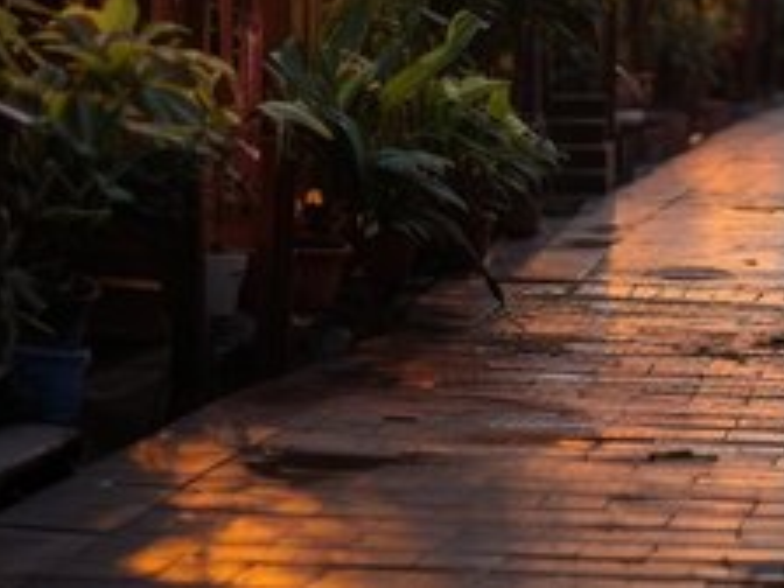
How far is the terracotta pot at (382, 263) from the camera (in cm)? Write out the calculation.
Edges: (386, 230), (386, 304)
Actual size ≈ 29.2 cm
Apparent size = 304 − 230 = 74 px
Focal length ≈ 3730 px
Depth = focal length × actual size / apparent size = 3730 × 29.2 / 74 = 1471.8 cm
